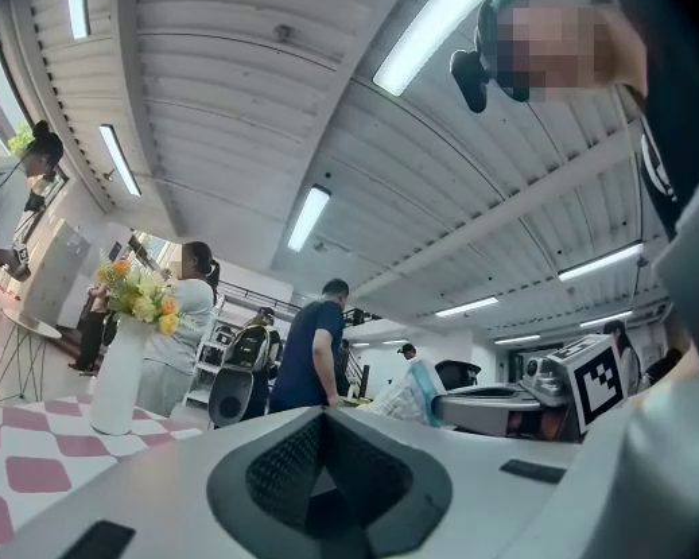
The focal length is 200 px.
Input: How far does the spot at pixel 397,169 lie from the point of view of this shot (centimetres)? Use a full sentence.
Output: In this image, the depth of the spot at pixel 397,169 is roughly 191.6cm.
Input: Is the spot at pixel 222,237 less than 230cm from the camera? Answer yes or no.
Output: no
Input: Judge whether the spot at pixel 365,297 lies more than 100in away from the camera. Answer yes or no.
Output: yes
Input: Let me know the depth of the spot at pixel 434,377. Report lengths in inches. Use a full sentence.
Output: From where the picture was taken, the spot at pixel 434,377 is about 7.6in away.
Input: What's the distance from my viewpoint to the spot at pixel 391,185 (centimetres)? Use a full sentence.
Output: From the viewpoint of this photo, the spot at pixel 391,185 is 210.7cm away.
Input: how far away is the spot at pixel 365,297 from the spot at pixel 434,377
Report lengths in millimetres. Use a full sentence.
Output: The spot at pixel 365,297 lies at a distance from the spot at pixel 434,377 of about 4404mm.
